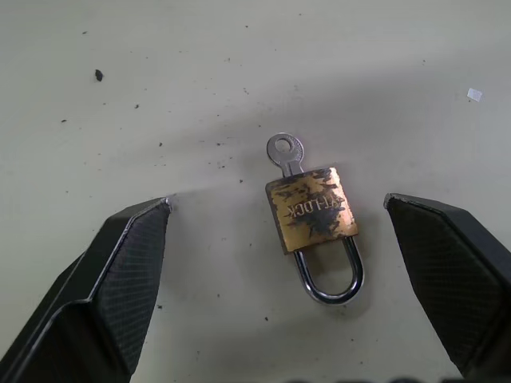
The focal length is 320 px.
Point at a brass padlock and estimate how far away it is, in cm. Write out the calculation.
Position in the image: (309, 205)
Edges: (285, 133), (341, 303)
Span in pixels = sqrt((341 - 285)^2 + (303 - 133)^2) = 179 px
Physical span ≈ 6.1 cm
Distance from the camera = focal length * physical span / span in pixels = 320 * 6.1 / 179 = 10.9 cm
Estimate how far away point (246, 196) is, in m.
0.11
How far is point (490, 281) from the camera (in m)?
0.06
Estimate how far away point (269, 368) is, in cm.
9.4
